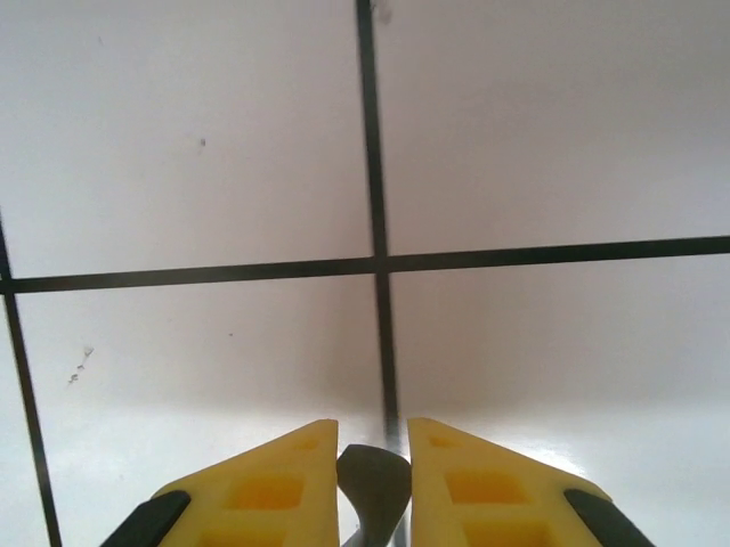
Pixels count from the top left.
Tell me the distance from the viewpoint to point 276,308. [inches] 4.4 inches
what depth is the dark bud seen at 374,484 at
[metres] 0.094 metres
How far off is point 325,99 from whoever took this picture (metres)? 0.103 metres
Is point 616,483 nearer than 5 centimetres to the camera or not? no
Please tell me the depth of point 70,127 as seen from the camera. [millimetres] 110 millimetres
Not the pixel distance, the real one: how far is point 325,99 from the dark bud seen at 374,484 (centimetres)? 8.5 centimetres
